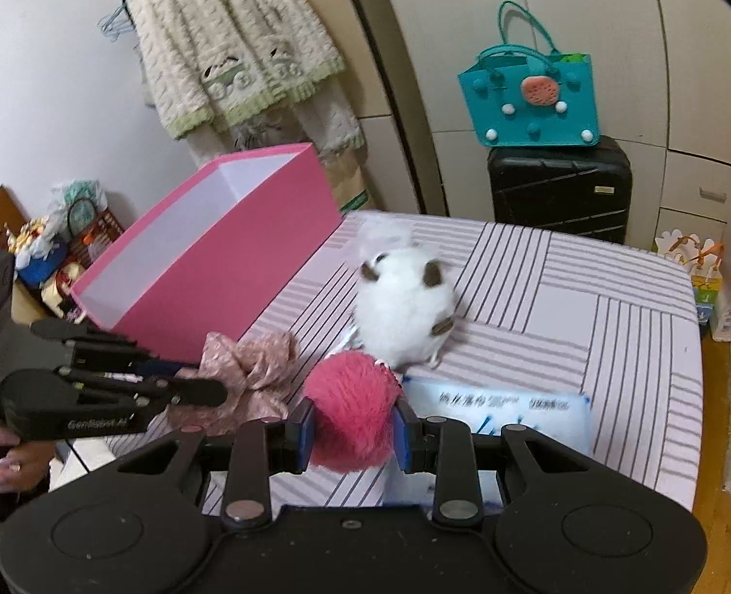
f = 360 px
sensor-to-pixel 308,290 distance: 37 cm
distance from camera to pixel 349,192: 119 cm
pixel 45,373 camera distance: 14 cm
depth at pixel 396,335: 24 cm
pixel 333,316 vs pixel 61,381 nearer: pixel 61,381
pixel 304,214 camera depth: 39 cm
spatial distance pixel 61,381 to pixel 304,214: 30 cm
